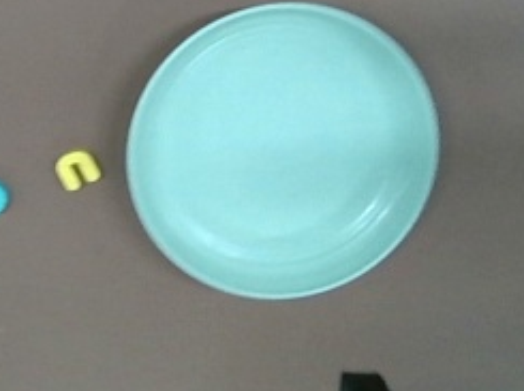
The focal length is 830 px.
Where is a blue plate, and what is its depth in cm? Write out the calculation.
Position in the image: (281, 135)
Edges: (127, 151), (437, 151)
Size in pixels = 437 - 127 = 310 px
True size: about 19.9 cm
Distance = focal length * true size / size in pixels = 830 * 19.9 / 310 = 53.3 cm
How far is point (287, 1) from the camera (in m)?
0.527
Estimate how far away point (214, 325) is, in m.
0.582
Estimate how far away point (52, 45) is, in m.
0.531
